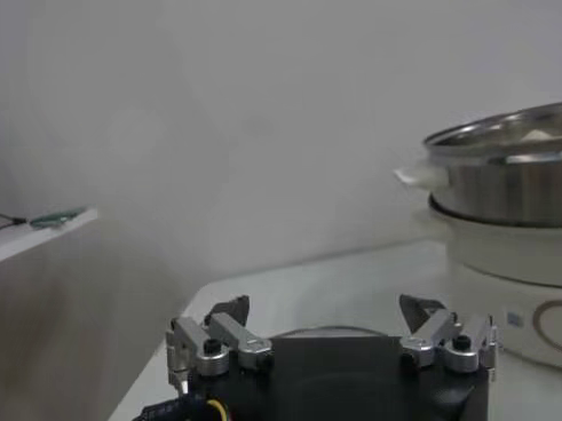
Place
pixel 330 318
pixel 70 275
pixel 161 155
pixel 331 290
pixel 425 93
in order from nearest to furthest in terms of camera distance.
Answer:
1. pixel 330 318
2. pixel 331 290
3. pixel 425 93
4. pixel 161 155
5. pixel 70 275

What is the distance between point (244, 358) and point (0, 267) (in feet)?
3.03

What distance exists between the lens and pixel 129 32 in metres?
0.70

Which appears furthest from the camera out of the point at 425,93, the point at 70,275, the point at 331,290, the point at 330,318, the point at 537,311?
the point at 70,275

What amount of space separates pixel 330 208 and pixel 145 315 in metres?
0.47

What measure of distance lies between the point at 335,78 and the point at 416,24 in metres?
0.16

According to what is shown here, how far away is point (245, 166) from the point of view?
73.7 cm

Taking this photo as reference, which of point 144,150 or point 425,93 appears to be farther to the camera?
point 144,150

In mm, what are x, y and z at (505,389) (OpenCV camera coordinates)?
(207, 165, 330)

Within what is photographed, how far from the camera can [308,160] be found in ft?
2.37

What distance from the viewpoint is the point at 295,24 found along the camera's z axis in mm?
664

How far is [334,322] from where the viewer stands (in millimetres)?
515

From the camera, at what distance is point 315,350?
0.552 feet

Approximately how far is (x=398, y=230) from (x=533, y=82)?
35.8cm

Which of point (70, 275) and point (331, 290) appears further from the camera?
point (70, 275)

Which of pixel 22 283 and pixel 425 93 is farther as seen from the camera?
pixel 22 283

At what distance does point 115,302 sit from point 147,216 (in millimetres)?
218

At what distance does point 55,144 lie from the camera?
2.529 ft

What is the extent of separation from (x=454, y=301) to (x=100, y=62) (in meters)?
0.72

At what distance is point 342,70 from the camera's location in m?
0.67

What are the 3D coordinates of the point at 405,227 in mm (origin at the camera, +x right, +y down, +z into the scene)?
(248, 33, 731)

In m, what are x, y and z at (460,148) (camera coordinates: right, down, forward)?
(0.169, -0.059, 0.343)

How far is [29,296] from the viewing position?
0.87 m
